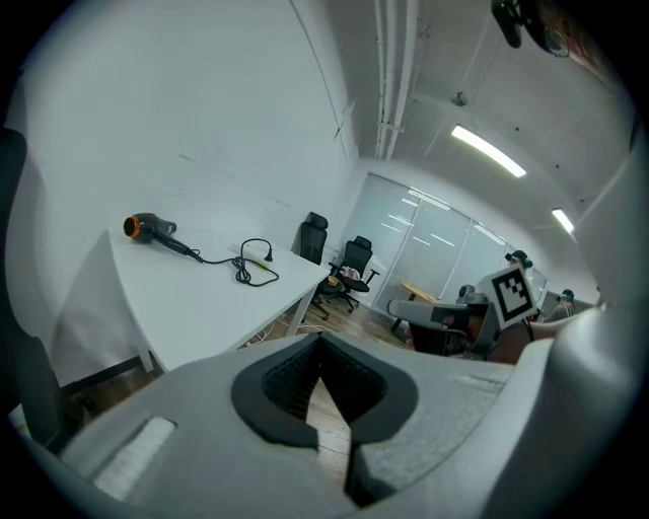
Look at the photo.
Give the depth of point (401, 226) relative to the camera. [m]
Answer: 2.630 m
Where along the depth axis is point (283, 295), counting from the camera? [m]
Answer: 0.444 m
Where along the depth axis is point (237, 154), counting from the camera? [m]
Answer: 0.644 m
